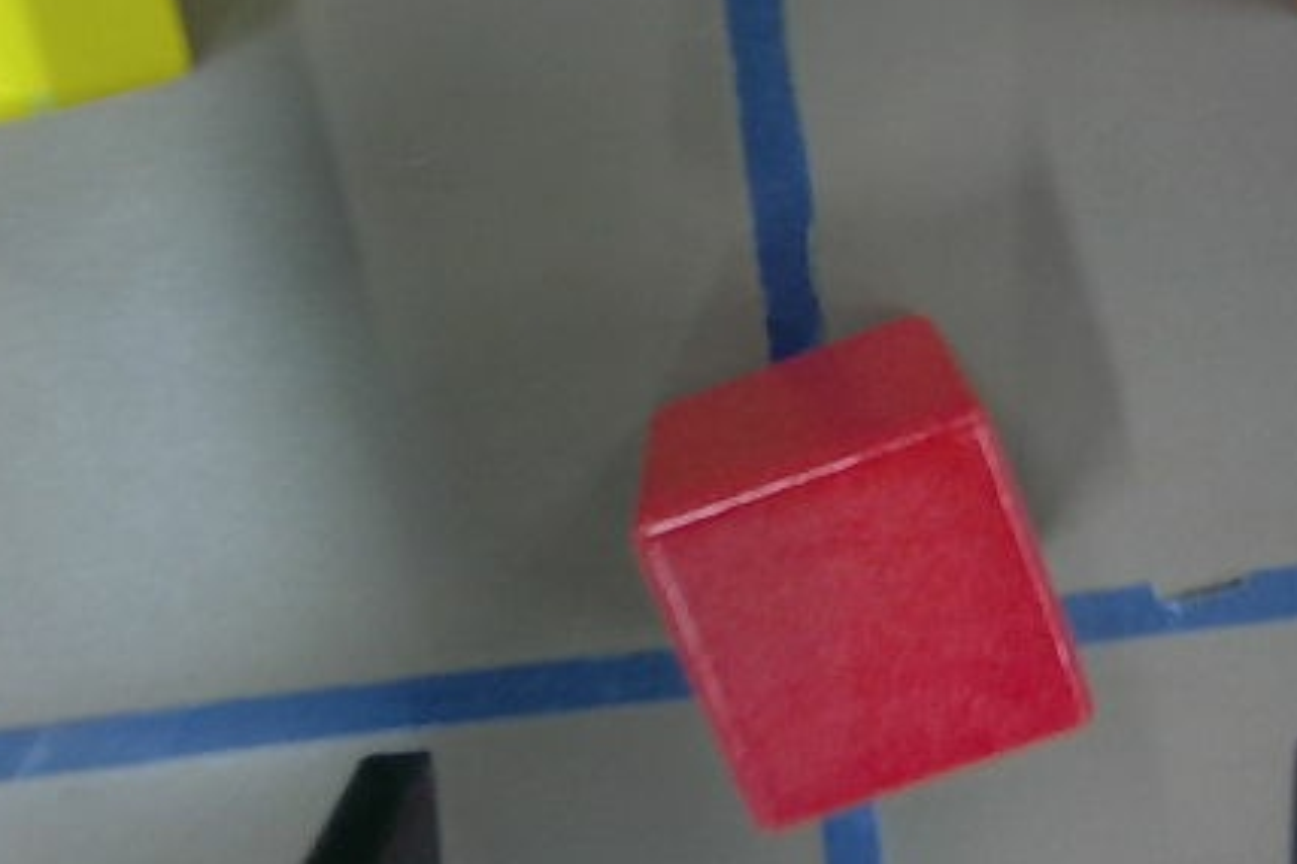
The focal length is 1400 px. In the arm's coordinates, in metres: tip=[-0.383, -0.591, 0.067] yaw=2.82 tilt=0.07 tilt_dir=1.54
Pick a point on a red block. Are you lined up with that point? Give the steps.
Red block: pixel (834, 538)
Where the gripper would land: (832, 652)
Offset right in the picture ~ 0.001 m
Offset up in the picture ~ 0.016 m
Picture right, in the arm's axes = (cos(yaw), sin(yaw)) = (cos(2.82), sin(2.82)) = (-0.949, 0.316)
Picture up, in the arm's axes = (-sin(yaw), cos(yaw)) = (-0.316, -0.949)
Move = offset right * picture right + offset up * picture up = 0.001 * (-0.949, 0.316) + 0.016 * (-0.316, -0.949) = (-0.006, -0.015) m
Goal = tip + move = (-0.383, -0.591) + (-0.006, -0.015) = (-0.389, -0.606) m
Length of the move = sqrt((-0.006)**2 + (-0.015)**2) = 0.016 m
Lined up (within 0.02 m)? 0.016 < 0.02, so yes
